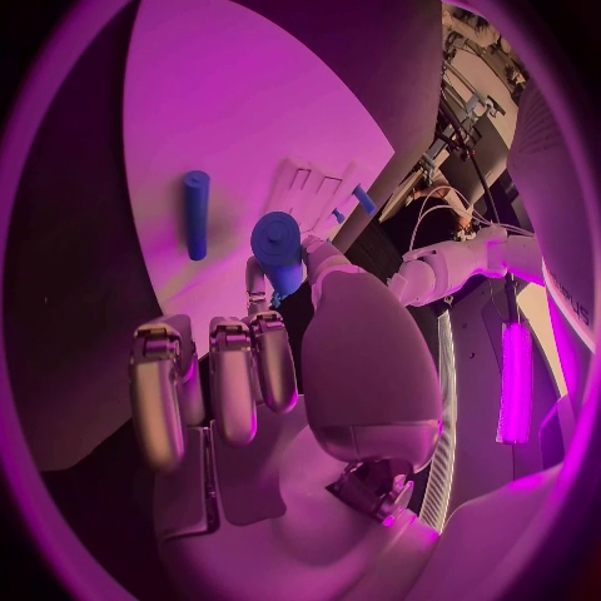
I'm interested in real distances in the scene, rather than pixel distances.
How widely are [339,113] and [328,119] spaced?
1.3 cm

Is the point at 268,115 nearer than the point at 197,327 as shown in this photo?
Yes

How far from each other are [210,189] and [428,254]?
1.422 feet

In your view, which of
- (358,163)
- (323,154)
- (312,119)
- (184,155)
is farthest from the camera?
(358,163)

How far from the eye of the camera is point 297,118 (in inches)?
3.51

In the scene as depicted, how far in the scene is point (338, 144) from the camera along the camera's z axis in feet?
0.45

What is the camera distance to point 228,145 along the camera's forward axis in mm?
76

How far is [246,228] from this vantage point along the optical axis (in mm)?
145

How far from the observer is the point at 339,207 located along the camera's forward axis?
253mm

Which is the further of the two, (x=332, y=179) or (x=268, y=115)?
(x=332, y=179)

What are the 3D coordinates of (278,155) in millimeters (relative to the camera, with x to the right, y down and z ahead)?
(-13, -85, 106)

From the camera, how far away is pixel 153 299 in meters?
0.11

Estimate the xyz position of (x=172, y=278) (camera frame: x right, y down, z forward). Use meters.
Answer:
(-0.099, -0.014, 0.114)

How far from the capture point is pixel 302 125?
0.10m

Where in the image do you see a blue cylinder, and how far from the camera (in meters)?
(197,213), 0.078 meters

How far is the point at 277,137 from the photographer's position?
0.304 ft

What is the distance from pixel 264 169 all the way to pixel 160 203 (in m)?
0.07

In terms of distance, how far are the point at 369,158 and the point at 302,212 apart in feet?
0.46
